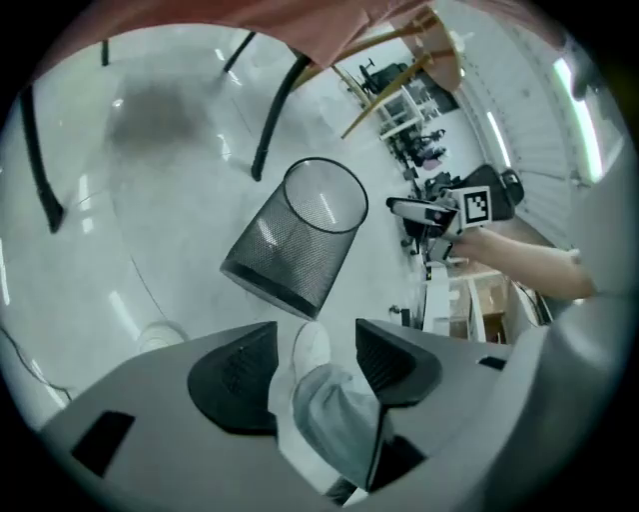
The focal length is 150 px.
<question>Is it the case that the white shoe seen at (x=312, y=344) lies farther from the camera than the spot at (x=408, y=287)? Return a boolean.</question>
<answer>false</answer>
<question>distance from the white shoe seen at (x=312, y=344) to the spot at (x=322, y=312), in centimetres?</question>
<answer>10.9 cm</answer>
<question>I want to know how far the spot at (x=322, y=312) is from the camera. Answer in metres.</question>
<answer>0.461 m</answer>
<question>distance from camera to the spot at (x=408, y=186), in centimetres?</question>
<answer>282.6 cm</answer>
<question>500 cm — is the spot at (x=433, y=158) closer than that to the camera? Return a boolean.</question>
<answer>true</answer>
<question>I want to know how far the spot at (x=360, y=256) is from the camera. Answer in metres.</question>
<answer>0.696 m</answer>
